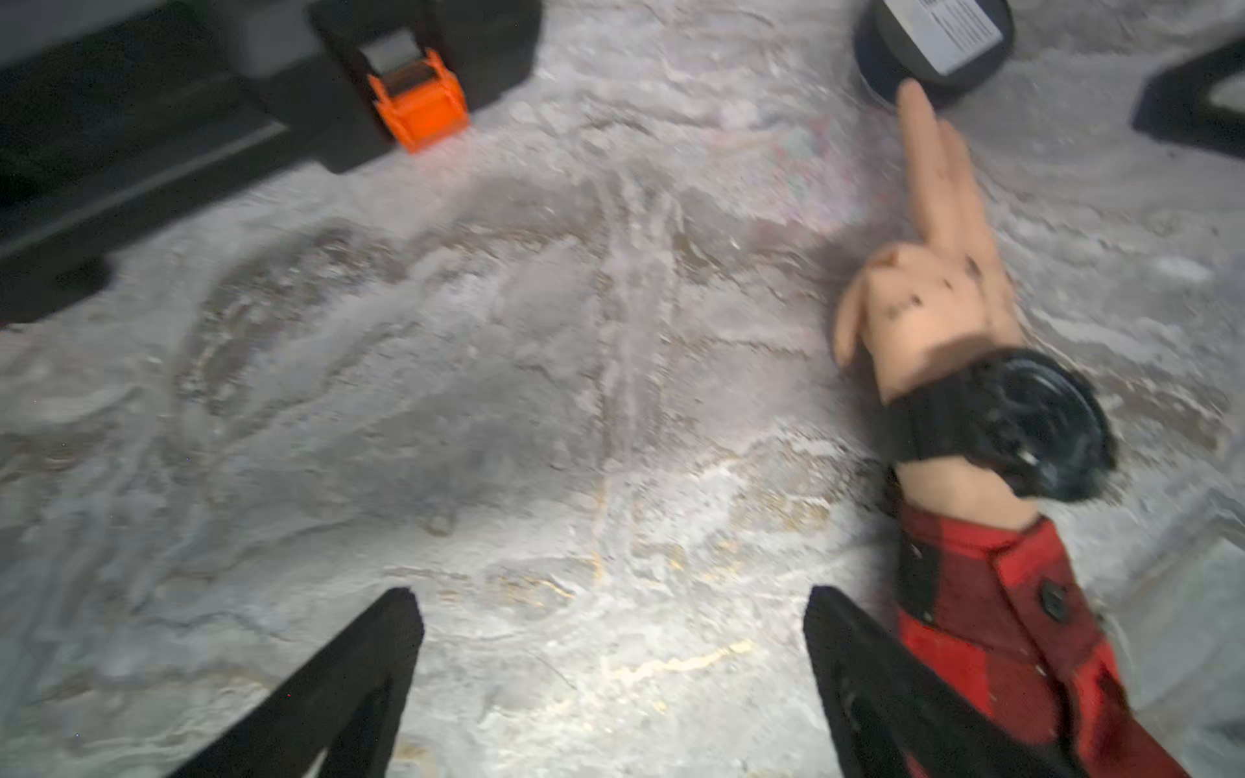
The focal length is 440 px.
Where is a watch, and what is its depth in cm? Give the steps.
Position in the image: (1013, 414)
Edges: (990, 469), (1024, 349)
Apparent size = sqrt((1024 - 990)^2 + (469 - 349)^2) = 125 px
Real size: about 4.5 cm
Depth = focal length * real size / apparent size = 440 * 4.5 / 125 = 15.8 cm
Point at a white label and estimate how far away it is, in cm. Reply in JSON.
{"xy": [948, 28], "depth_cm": 24.2}
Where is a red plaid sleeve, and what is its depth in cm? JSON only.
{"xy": [996, 617], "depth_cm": 16.0}
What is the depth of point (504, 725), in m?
0.193
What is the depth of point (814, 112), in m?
0.253
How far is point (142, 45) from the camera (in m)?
0.169
